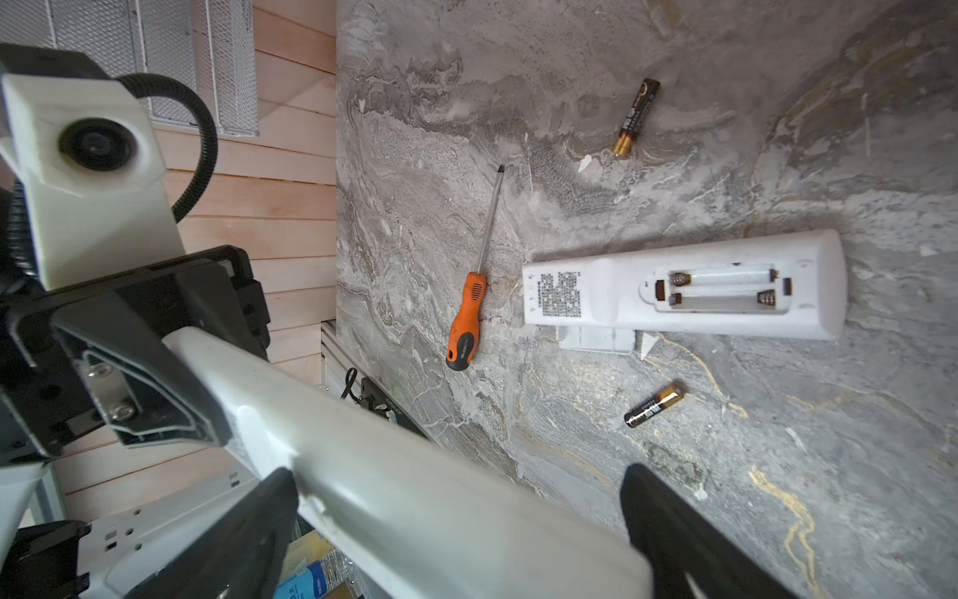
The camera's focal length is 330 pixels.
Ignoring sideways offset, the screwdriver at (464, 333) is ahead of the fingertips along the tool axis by 22.7 cm.
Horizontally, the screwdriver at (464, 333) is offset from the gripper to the right.
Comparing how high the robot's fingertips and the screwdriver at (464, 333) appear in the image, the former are lower.
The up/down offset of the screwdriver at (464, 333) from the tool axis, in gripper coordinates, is 10.0 cm down.
